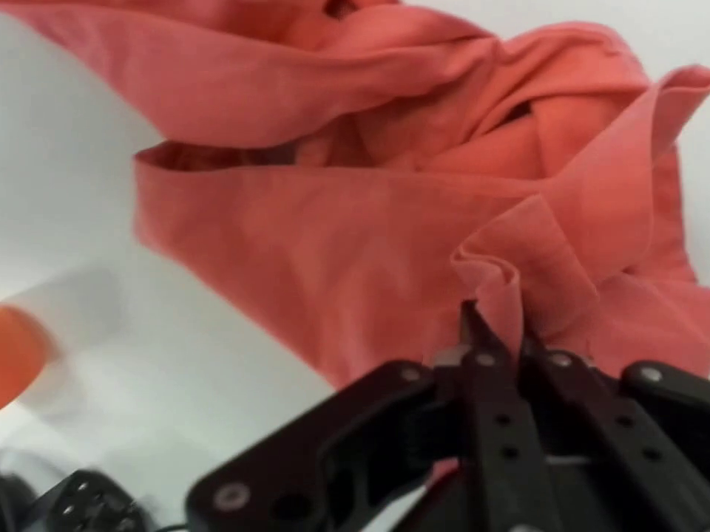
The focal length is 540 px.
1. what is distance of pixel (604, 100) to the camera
191 millimetres.
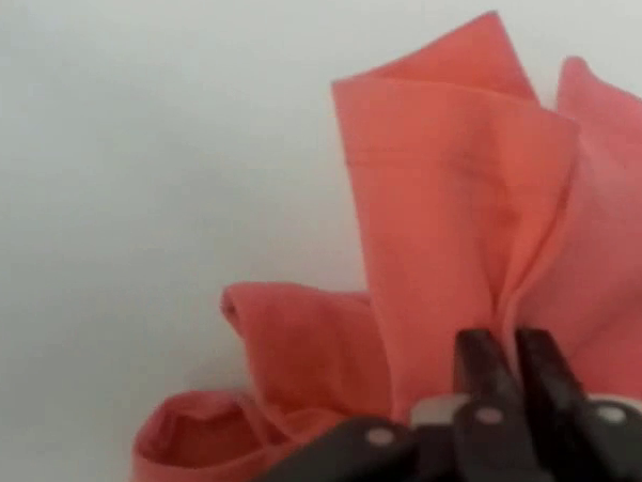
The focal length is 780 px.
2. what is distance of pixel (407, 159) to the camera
171 millimetres.
